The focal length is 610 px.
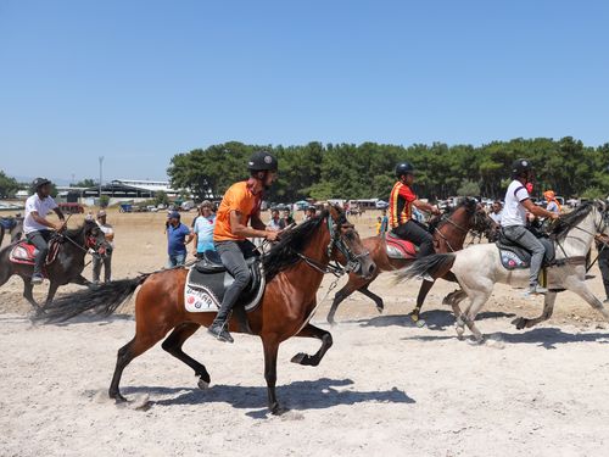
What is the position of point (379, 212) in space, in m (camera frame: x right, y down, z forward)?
(8.99, -1.89, 72.87)

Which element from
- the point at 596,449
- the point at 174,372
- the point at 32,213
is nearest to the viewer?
the point at 596,449

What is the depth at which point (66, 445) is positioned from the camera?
589 cm

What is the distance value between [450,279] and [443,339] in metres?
2.35

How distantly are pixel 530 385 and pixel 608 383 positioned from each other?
96 centimetres

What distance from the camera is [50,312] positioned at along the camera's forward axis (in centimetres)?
770

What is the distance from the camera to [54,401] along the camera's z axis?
717cm

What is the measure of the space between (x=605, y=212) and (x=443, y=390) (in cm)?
502

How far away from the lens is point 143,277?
7215 millimetres

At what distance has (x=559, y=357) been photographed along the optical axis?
28.0ft

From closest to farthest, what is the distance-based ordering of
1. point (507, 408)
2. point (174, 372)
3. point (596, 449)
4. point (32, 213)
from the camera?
point (596, 449) < point (507, 408) < point (174, 372) < point (32, 213)

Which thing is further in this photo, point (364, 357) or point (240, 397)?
point (364, 357)

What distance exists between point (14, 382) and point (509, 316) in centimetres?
858

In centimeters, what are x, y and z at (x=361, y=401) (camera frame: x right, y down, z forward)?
(65, 197, 692)

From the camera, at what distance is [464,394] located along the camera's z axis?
706 cm

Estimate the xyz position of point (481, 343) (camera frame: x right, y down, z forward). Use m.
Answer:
(2.80, 1.81, 9.52)

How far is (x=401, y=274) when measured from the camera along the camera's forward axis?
9.98m

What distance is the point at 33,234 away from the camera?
1192 centimetres

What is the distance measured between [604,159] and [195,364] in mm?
81467

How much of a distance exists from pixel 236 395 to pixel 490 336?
4756 mm

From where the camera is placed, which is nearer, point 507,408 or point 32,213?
point 507,408

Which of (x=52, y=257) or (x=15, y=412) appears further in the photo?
(x=52, y=257)

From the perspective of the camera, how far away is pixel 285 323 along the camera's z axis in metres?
6.62
